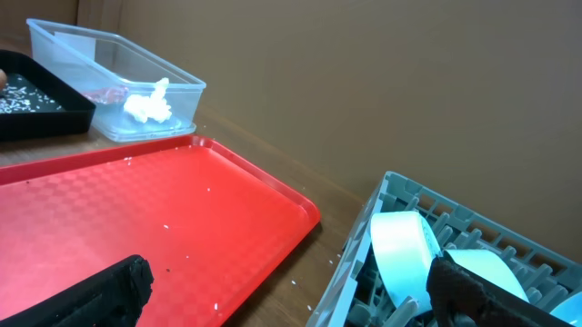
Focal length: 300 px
Which is nearer to the camera, would you say: point <229, 123> or point <392, 219>? -> point <392, 219>
point <279, 311> further from lens than point <186, 38>
Answer yes or no. -> no
Report the depth value at point <23, 268>. Report lengths in cm. -> 25.1
Is point <576, 187> more than 30 centimeters from where the picture was taken? Answer yes or no. -> yes
